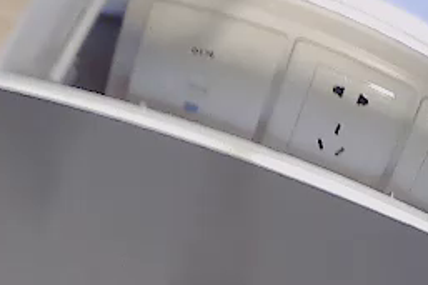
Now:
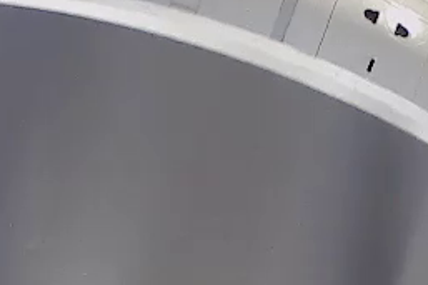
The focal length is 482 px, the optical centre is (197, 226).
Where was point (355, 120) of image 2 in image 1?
[300, 188]
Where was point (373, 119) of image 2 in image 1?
[311, 186]
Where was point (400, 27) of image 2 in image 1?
[361, 97]
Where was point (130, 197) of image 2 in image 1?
[181, 232]
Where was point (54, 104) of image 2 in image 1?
[137, 180]
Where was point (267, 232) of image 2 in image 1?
[251, 249]
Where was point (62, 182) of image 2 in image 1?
[144, 224]
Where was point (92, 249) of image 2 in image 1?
[161, 259]
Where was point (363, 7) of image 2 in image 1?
[333, 84]
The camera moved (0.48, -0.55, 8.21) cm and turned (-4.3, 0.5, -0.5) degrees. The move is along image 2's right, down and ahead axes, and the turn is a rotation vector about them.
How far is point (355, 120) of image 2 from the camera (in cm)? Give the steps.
Match in image 1: (300, 188)
Lens distortion: too large to triangulate
Depth by eye ~ 8.7 cm
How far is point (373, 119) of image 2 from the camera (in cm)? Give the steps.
Match in image 1: (311, 186)
Lens distortion: too large to triangulate
Depth by eye ~ 8.7 cm
